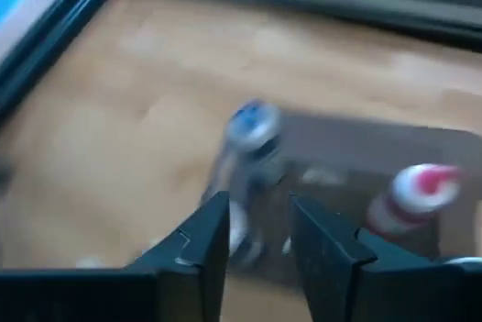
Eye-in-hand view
Looking through the camera, the pink-capped bottle at pixel (416, 194) is about 182 mm away.
The blue-capped bottle at pixel (252, 130) appears at a camera distance of 226 mm.
The tub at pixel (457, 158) sits 196 mm from the gripper's fingertips.
